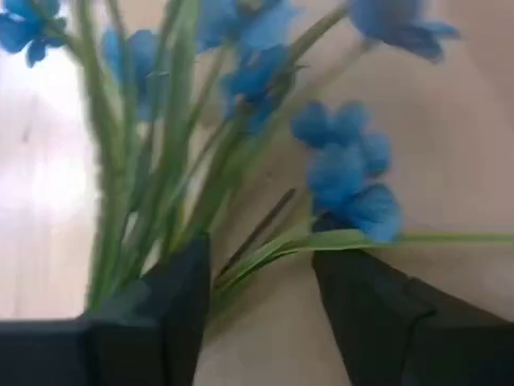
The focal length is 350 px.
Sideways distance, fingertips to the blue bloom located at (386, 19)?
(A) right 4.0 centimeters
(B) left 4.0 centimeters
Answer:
(A) right 4.0 centimeters
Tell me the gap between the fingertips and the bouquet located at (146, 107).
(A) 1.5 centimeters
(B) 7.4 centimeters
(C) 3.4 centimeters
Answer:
(B) 7.4 centimeters
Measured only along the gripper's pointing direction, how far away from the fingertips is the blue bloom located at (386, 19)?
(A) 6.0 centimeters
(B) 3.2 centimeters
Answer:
(B) 3.2 centimeters
